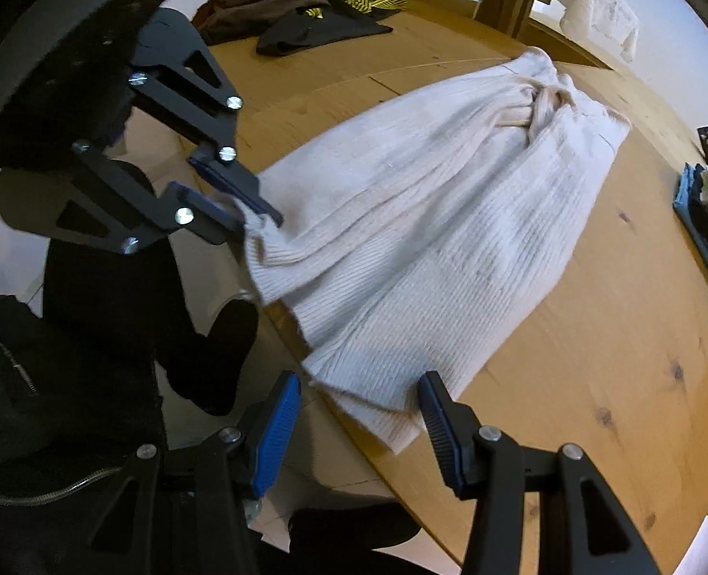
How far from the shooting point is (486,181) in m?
0.17

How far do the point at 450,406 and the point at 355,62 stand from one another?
1.149 ft

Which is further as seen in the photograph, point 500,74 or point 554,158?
point 500,74

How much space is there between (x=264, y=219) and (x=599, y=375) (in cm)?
20.2

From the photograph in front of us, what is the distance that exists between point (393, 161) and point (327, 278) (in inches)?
3.29

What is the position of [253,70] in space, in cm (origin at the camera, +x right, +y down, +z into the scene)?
(-12.0, -26.2, 26.9)

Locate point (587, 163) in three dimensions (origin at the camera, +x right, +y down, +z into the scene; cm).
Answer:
(20.0, -11.1, 17.9)

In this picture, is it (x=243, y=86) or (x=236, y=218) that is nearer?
(x=236, y=218)

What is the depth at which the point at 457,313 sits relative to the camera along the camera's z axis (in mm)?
126

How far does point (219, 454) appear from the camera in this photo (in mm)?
64

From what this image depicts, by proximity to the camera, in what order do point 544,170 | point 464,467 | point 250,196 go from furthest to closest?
point 544,170 > point 250,196 > point 464,467

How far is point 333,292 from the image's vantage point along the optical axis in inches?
5.45

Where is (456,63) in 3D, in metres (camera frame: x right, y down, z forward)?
(0.128, -0.289, 0.281)

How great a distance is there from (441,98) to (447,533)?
0.29m

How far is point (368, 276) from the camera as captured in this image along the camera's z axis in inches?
5.64

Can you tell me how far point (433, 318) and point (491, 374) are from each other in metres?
0.04

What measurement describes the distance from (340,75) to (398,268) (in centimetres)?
23.9

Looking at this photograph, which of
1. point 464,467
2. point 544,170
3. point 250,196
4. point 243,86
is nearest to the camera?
point 464,467

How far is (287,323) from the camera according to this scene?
14.2 cm

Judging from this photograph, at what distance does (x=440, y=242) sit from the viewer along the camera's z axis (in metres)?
0.14

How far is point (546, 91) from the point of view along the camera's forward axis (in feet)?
0.74

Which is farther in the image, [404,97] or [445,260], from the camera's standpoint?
[404,97]

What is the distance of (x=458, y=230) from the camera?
5.55 inches
